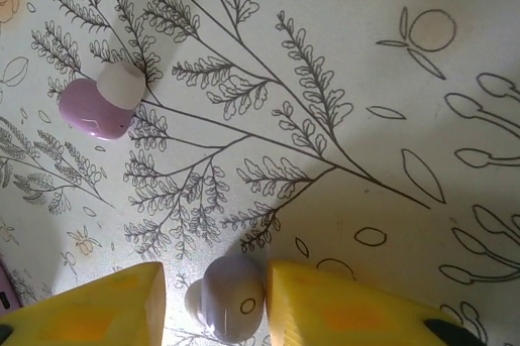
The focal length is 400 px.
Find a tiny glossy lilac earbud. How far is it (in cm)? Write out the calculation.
Location: (228, 300)
Opposite edges: (207, 326), (261, 267)
Size in the image = sqrt((261 - 207)^2 + (326 - 267)^2) = 80 px
Physical size: about 1.9 cm
Depth = focal length * physical size / size in the image = 400 * 1.9 / 80 = 9.5 cm
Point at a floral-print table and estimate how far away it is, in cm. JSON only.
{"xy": [319, 89], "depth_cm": 7.8}
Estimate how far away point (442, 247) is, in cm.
7.3
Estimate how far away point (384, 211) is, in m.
0.077
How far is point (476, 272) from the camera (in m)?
0.071
